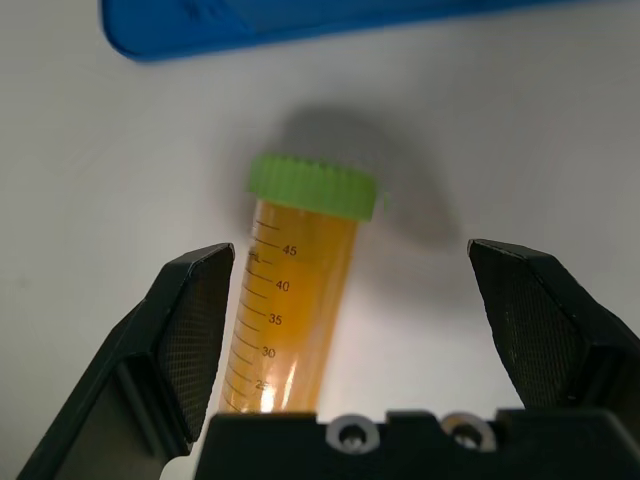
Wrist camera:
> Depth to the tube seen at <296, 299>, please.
4.3 inches
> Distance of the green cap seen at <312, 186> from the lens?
4.0 inches
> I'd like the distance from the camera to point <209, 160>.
5.3 inches
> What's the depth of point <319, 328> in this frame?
4.4 inches
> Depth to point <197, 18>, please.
5.1 inches
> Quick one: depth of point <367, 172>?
4.9 inches
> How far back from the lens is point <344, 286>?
5.0 inches
